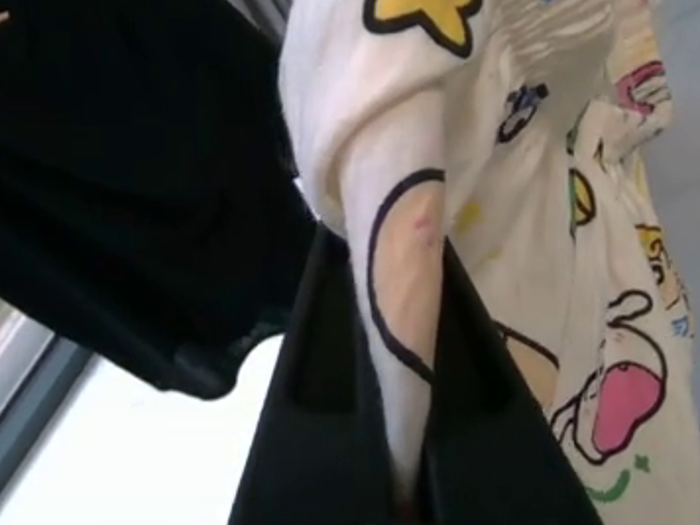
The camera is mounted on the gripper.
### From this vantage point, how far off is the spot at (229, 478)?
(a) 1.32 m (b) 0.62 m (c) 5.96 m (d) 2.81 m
a

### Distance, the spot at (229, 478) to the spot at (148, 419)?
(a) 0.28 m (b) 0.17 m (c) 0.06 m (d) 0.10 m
a

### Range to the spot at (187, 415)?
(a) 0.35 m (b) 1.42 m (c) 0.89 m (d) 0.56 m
b

